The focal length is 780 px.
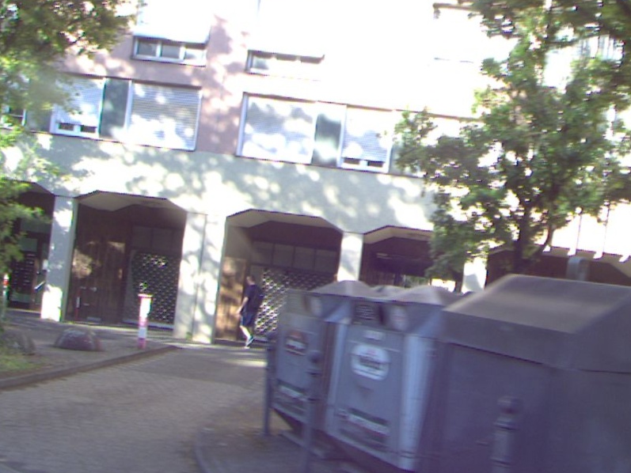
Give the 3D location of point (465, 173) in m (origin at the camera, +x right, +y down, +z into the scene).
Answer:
(2.60, -1.04, 13.45)

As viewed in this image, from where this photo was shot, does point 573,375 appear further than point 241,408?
No

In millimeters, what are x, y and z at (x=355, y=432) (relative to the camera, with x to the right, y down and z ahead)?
(288, 1385, 5637)

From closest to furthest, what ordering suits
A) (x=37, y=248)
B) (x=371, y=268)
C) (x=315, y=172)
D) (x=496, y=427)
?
1. (x=496, y=427)
2. (x=315, y=172)
3. (x=371, y=268)
4. (x=37, y=248)

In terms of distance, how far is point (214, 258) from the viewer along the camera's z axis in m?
20.3

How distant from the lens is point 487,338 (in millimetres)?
4993

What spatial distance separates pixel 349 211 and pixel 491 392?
15.0m

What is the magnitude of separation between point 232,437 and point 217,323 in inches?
492

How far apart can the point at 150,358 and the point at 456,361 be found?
11.0 metres

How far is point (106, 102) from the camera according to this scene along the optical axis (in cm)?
2126

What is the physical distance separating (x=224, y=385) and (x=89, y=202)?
409 inches

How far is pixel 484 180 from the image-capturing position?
13518mm

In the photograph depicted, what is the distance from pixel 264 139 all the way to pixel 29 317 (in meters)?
8.07

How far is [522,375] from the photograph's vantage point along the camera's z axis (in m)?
4.69

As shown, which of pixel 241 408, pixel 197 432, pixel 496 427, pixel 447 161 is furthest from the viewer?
pixel 447 161

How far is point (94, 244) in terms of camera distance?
23.5 m

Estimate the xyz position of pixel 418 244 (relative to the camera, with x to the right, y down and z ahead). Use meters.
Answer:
(2.91, 0.22, 21.92)

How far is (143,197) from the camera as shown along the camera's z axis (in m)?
20.8

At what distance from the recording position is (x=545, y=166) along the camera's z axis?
12820 mm

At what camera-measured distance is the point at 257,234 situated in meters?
22.7

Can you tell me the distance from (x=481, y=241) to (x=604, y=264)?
8873 mm

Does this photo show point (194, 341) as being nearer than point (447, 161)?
No
